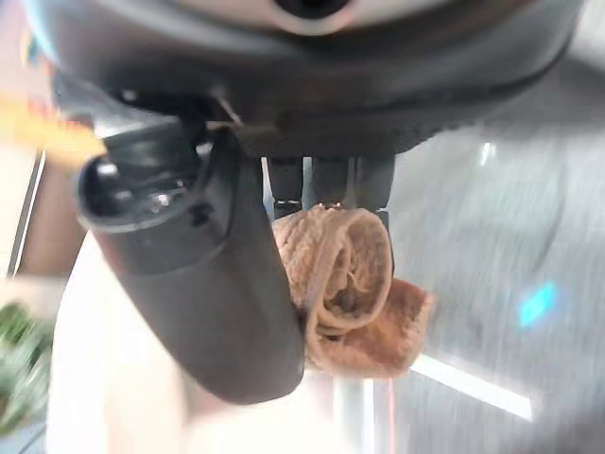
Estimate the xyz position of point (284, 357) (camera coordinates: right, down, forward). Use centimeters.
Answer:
(-0.6, 3.8, 8.9)

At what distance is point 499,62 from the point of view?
0.049 m

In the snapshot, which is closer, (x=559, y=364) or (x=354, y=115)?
(x=354, y=115)

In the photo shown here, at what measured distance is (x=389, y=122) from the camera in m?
0.061

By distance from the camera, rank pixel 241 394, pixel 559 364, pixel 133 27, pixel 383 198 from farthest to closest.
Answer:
1. pixel 559 364
2. pixel 383 198
3. pixel 241 394
4. pixel 133 27

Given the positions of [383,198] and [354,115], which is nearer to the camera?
[354,115]

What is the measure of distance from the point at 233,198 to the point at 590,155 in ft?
0.765

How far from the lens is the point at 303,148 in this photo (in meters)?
0.071

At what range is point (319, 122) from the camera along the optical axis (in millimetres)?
60

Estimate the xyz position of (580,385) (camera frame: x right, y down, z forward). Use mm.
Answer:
(166, 90, 168)

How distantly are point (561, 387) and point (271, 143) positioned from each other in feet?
0.750

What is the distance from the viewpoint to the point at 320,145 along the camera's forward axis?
0.229ft

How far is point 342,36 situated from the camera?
0.140 feet

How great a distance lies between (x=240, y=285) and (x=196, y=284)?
1.0 cm

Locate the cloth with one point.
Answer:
(345, 285)

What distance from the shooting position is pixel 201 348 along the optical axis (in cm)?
7.8

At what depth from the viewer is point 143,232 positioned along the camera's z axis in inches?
2.13
